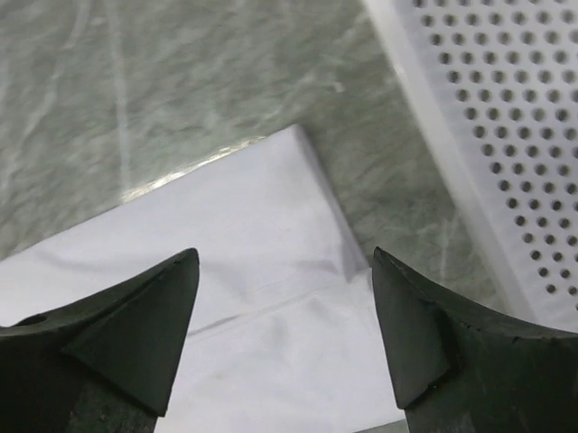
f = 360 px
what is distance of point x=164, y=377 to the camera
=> 11.2 cm.
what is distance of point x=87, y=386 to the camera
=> 7.1 cm.
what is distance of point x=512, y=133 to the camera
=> 20.7 cm.
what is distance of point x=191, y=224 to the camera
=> 25.9 cm.
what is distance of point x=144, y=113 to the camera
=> 25.1 cm.
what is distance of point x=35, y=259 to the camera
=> 28.9 cm.
